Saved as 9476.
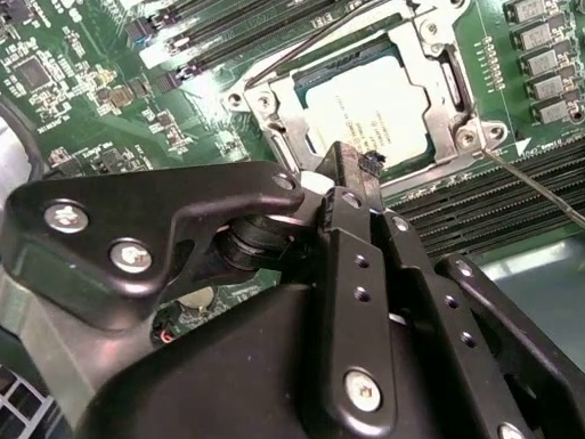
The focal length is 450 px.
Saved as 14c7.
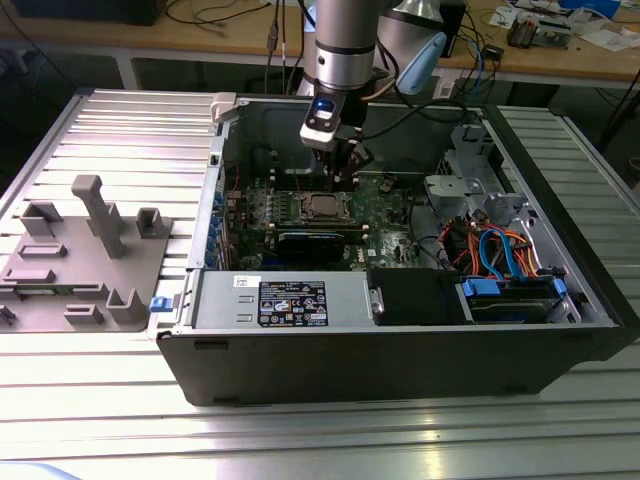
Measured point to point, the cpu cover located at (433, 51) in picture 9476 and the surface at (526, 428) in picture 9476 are 138 millimetres apart.
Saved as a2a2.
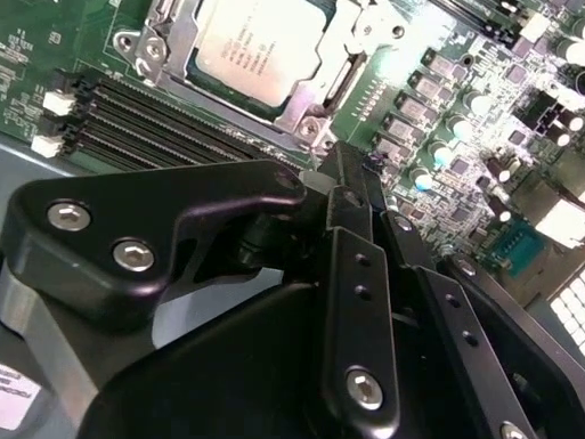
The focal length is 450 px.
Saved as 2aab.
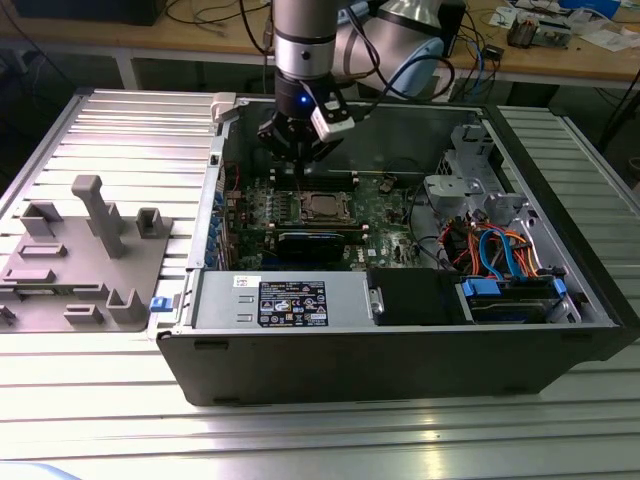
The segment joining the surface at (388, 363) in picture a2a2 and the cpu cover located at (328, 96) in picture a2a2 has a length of 135 millimetres.
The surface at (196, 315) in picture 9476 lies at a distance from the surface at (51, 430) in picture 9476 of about 104 millimetres.
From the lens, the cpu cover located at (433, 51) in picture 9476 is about 167 millimetres away.
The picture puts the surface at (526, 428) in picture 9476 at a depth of 71 millimetres.
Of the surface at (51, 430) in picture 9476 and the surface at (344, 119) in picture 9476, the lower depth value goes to the surface at (344, 119) in picture 9476.
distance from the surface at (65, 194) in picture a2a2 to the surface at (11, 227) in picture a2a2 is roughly 10 millimetres
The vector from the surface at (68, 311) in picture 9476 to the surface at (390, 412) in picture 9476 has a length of 49 millimetres.
